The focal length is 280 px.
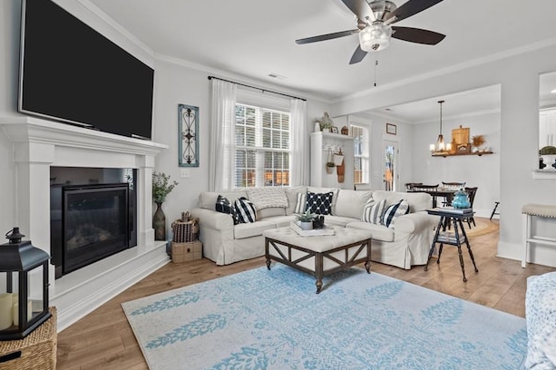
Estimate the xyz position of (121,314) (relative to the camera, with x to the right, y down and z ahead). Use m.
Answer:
(-1.24, 1.02, 2.23)

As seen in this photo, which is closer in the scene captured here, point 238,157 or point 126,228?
point 126,228

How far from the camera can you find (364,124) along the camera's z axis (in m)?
6.71

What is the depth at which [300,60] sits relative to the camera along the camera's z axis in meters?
3.88

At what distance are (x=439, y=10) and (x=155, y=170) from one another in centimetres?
367

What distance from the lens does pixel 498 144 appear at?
6884 mm

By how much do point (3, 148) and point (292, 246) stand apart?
236 cm

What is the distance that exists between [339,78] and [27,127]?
4.07 metres

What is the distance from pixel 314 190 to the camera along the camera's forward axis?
4842 mm

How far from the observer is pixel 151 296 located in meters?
2.52

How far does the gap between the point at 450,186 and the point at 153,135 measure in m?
6.54

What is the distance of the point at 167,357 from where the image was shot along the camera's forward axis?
169 cm

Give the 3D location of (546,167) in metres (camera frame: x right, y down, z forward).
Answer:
(3.19, -0.21, 3.32)

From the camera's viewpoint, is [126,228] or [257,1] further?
[126,228]

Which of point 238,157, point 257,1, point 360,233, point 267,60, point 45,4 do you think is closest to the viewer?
point 45,4

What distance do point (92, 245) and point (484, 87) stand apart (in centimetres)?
515

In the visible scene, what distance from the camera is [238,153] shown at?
4647mm

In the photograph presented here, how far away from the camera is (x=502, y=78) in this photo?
3.61 m

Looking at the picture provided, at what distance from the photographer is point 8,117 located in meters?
1.86

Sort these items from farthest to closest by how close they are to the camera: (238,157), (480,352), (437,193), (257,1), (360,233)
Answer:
(437,193)
(238,157)
(360,233)
(257,1)
(480,352)

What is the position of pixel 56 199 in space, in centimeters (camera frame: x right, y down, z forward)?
(-189, 13, 241)

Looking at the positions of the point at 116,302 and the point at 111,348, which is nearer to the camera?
the point at 111,348

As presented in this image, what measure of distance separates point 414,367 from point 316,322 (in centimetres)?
69
